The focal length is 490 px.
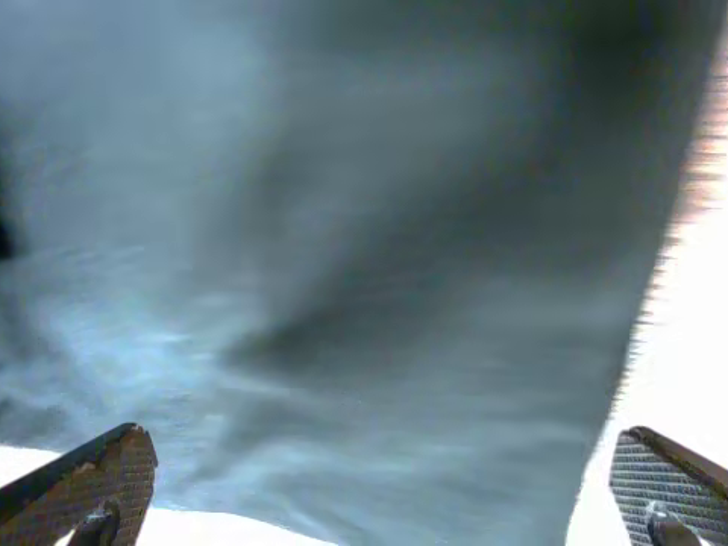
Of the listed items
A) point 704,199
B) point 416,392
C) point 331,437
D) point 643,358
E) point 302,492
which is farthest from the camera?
point 302,492

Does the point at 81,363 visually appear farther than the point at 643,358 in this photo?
Yes

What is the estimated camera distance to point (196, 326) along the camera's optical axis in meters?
0.17

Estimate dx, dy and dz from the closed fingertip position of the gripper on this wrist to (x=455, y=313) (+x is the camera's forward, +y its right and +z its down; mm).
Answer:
(41, 22, -23)

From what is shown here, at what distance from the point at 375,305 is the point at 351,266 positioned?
0.01 m

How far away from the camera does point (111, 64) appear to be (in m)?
0.13

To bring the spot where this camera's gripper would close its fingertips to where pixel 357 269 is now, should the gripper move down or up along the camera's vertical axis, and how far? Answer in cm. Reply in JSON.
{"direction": "up", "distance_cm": 3.6}

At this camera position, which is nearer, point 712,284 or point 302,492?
point 712,284

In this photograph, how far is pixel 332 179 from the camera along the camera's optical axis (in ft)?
0.42

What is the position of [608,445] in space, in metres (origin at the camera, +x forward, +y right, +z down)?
(0.145, 0.074, 0.052)

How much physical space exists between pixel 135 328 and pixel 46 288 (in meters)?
0.04

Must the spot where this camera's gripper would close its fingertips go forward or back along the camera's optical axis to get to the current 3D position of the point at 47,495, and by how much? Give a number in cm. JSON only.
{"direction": "back", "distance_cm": 2.7}

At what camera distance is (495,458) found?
0.16 metres

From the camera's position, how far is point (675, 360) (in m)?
0.12

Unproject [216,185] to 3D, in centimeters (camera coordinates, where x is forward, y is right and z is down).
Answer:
(14.1, -4.2, -2.5)

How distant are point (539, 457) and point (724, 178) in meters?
0.10

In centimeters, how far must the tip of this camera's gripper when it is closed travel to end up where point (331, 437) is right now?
8.5

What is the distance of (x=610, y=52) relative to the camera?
0.10m

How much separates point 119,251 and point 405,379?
103mm

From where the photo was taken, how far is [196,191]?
0.14 metres

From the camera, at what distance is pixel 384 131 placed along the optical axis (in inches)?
4.64

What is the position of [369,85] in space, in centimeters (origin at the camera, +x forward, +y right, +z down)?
(11.4, 0.1, -4.3)

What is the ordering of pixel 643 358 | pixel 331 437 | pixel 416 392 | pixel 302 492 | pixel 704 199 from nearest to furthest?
1. pixel 704 199
2. pixel 643 358
3. pixel 416 392
4. pixel 331 437
5. pixel 302 492

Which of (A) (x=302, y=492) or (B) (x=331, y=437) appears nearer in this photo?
(B) (x=331, y=437)

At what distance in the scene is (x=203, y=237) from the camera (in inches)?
5.95

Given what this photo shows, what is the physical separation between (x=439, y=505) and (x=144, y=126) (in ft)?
0.52

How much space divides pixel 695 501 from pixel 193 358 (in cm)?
15.4
